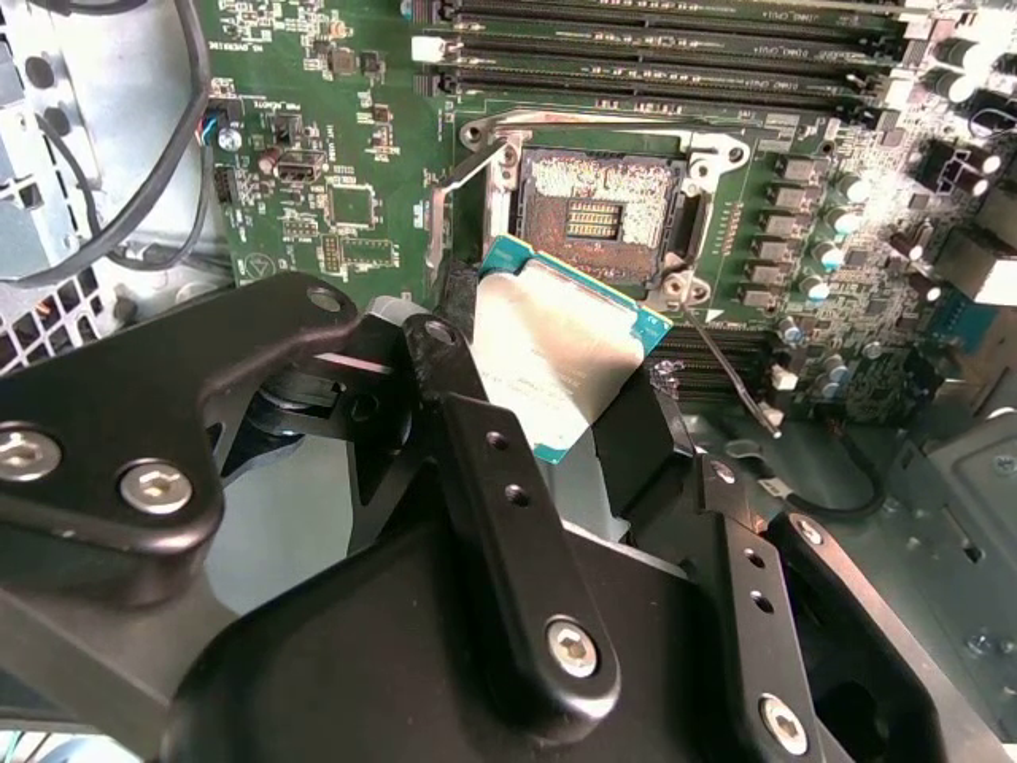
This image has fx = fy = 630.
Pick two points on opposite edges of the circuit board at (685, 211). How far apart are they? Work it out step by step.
Actual size ≈ 28.5 cm
Edges: (224, 211), (976, 211)
Size in the image = 976 − 224 = 752 px
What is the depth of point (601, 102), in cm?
21.3
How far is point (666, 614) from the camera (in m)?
0.083
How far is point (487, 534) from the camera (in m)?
0.072
